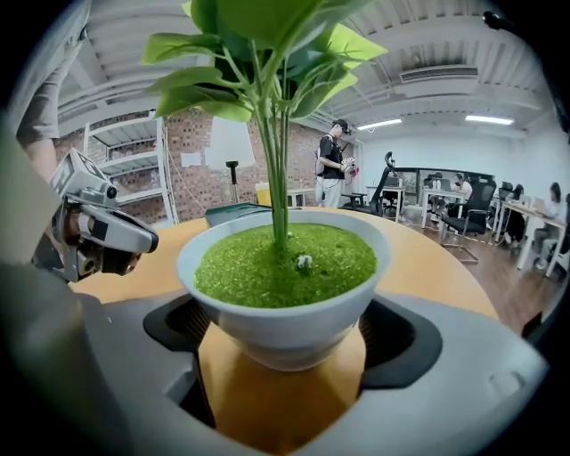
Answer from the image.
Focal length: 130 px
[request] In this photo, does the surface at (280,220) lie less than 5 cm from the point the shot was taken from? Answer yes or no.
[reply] No
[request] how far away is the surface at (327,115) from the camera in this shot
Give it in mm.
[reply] 2615 mm
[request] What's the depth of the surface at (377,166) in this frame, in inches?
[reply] 152.3 in
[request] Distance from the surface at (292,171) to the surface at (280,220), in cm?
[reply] 309.9 cm
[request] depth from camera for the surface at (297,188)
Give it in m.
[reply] 3.141 m
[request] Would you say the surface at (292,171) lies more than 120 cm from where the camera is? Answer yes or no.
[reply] Yes
